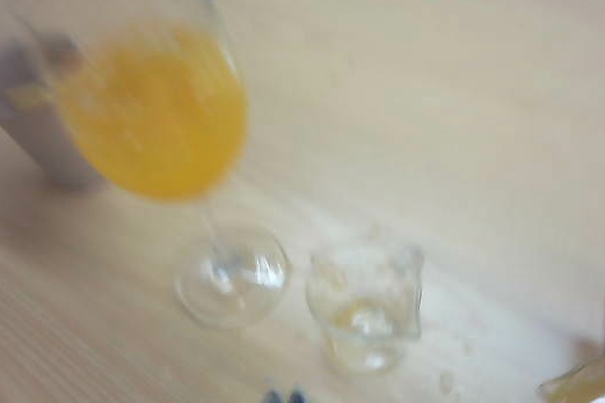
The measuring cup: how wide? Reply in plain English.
A grasp on the measuring cup requires a jaw opening of about 7.0 cm.
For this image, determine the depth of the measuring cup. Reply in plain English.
The depth at the measuring cup is 33.8 cm.
